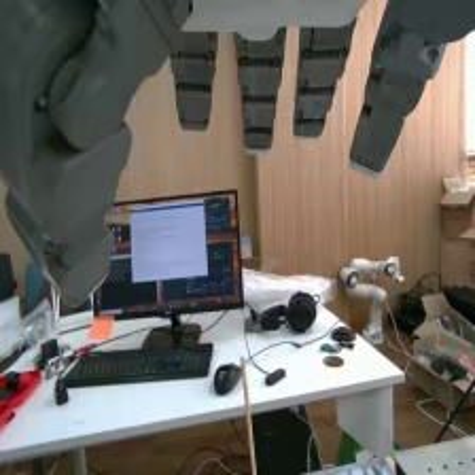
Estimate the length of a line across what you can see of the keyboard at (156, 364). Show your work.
Real span: about 43.6 cm
Opposite edges: (70, 371), (211, 360)
Span in the image = sqrt((211 - 70)^2 + (371 - 360)^2) = 141 px
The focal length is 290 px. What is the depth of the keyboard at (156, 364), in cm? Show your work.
Distance from the camera = focal length * real span / span in the image = 290 * 43.6 / 141 = 89.7 cm
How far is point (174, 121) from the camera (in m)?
2.697
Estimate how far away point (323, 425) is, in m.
1.804
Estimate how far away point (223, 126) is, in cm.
275.7
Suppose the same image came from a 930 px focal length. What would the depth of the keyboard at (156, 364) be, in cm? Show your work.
Distance from the camera = focal length * real span / span in the image = 930 * 43.6 / 141 = 287.6 cm
